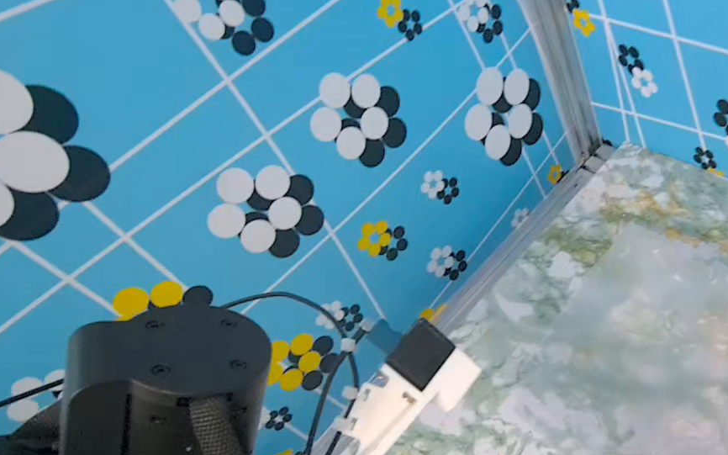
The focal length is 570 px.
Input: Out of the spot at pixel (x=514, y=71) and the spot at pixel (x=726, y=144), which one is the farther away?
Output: The more distant is the spot at pixel (x=514, y=71).
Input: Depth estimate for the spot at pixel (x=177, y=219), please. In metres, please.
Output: About 0.62 metres.
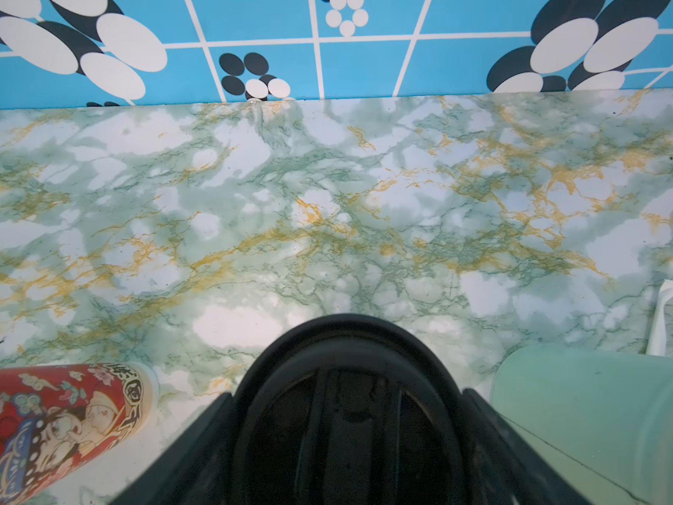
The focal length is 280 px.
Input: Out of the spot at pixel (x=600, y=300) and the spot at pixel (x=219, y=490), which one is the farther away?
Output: The more distant is the spot at pixel (x=600, y=300).
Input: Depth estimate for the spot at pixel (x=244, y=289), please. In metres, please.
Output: About 0.28 metres.
